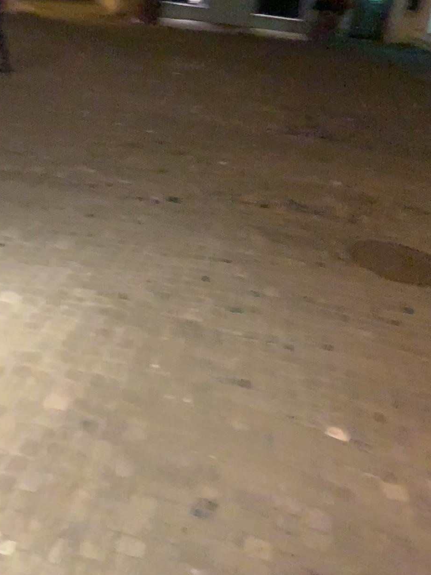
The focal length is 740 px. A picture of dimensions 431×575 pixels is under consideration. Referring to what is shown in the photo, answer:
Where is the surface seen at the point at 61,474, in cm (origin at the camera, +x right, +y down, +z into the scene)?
(-53, 64, 259)

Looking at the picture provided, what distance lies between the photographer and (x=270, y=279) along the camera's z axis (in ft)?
14.8

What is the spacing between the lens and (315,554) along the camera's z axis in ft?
8.24

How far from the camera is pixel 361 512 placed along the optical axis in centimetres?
275

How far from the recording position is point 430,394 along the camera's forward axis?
3635 millimetres

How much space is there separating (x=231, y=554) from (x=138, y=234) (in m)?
2.66

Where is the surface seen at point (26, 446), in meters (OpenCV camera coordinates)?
(-0.68, 0.57, 2.68)

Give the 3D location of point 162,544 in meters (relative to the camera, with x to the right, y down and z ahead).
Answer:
(-0.17, 0.81, 2.41)

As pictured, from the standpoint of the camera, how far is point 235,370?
3.49 meters

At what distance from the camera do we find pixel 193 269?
4.43 meters

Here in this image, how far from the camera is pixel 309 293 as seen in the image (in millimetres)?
4445

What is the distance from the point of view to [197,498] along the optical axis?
264 cm

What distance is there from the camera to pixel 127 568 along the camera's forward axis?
2283 millimetres

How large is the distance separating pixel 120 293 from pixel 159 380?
82 centimetres
